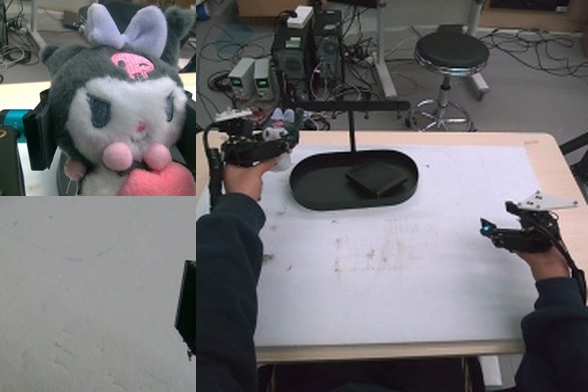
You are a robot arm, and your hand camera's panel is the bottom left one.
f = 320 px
From where the picture was taken, point (x=22, y=351) is about 17.3 cm away.
The estimated depth of point (x=130, y=196) from the camera is 28.5 cm.
Between point (x=171, y=268) and point (x=87, y=385), the one lying at greater depth is point (x=171, y=268).
In camera coordinates, point (x=65, y=230) has a depth of 24.4 cm.
The photo places point (x=163, y=256) at a depth of 24.1 cm.
Judging by eye, point (x=145, y=343) is 19.0 cm from the camera.
